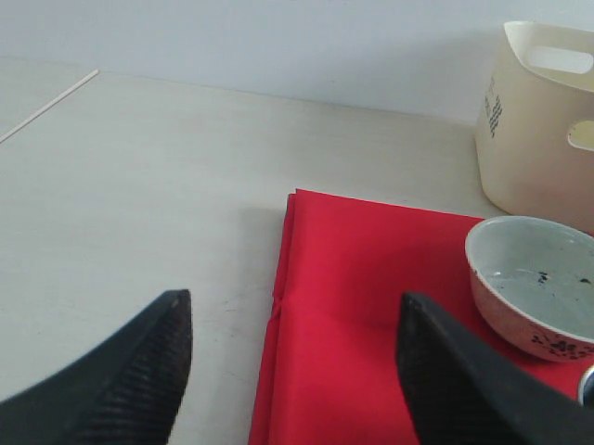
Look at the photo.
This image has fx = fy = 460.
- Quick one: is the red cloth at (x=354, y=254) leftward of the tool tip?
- no
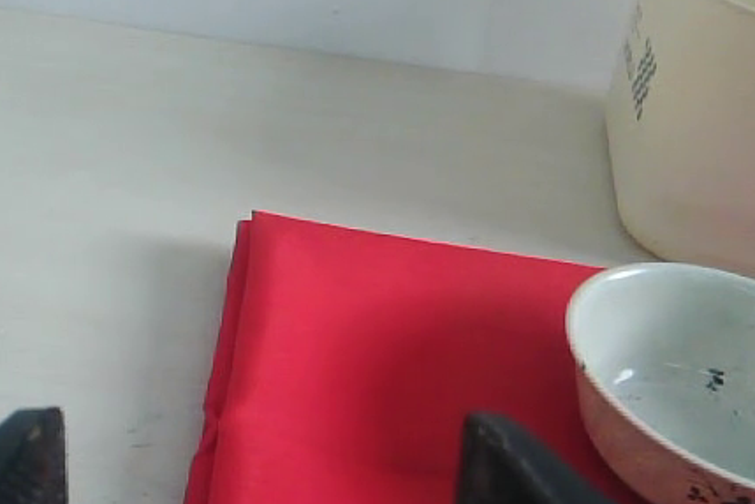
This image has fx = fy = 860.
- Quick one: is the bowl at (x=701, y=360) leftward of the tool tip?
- no
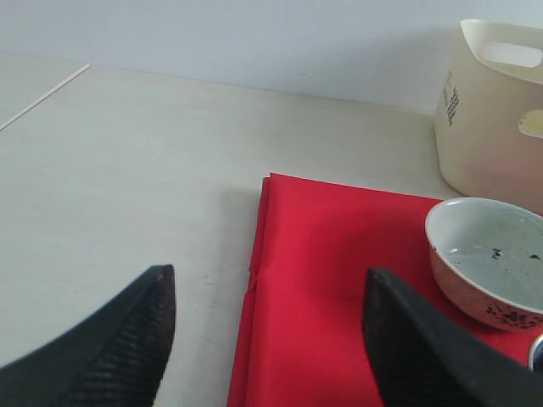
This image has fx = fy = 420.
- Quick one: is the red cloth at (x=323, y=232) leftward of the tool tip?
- no
